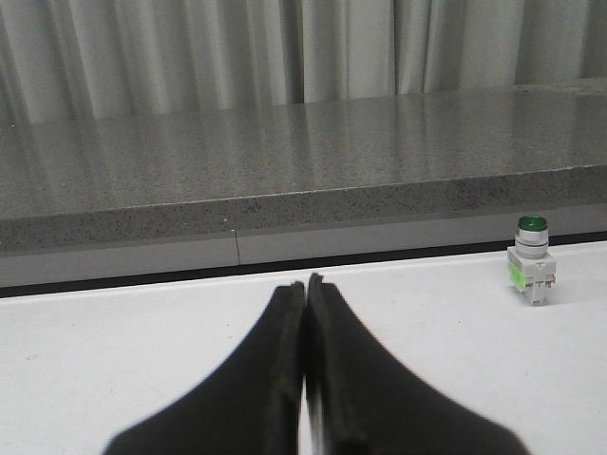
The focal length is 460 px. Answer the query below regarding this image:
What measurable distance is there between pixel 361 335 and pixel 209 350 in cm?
35.8

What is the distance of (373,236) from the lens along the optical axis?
0.542 m

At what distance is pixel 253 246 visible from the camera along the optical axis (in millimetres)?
539

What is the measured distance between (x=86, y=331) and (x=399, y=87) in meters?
0.904

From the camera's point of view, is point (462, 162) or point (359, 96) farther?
point (359, 96)

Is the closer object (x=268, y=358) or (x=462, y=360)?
(x=268, y=358)

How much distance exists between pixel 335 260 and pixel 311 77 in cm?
63.5

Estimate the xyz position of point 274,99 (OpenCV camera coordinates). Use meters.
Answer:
(-0.069, -0.302, 1.085)

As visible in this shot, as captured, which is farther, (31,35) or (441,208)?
(31,35)

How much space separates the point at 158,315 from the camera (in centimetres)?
48.3

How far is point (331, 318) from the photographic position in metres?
0.101

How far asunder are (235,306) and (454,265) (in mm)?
247

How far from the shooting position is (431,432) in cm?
6.2

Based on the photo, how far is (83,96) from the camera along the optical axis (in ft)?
3.454

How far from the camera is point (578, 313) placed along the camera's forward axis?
42.9 centimetres

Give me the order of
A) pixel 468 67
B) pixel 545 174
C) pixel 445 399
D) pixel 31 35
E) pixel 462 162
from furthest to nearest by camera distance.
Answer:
pixel 468 67, pixel 31 35, pixel 462 162, pixel 545 174, pixel 445 399

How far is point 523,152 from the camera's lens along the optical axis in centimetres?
57.7

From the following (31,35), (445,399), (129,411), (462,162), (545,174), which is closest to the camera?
(445,399)

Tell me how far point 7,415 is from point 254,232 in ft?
0.896

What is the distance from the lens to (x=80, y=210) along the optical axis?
1.662ft

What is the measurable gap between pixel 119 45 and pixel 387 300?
34.32 inches

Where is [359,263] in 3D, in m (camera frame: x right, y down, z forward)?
(0.068, 0.043, 0.563)

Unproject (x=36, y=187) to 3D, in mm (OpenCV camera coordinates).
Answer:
(-340, -51, 598)
